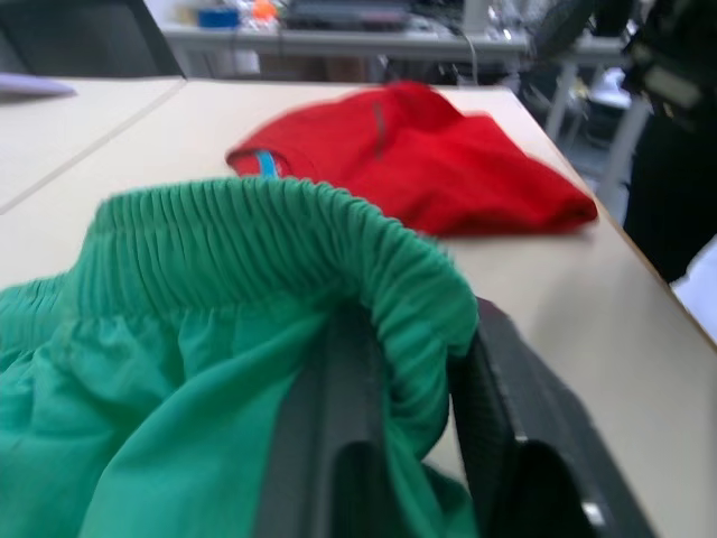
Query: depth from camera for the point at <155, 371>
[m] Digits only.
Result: 0.094
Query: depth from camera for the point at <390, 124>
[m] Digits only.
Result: 0.328
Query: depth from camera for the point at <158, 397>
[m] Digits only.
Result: 0.092
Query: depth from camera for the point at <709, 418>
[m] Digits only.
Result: 0.160
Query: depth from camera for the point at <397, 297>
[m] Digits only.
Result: 0.072
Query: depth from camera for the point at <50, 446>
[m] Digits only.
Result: 0.091
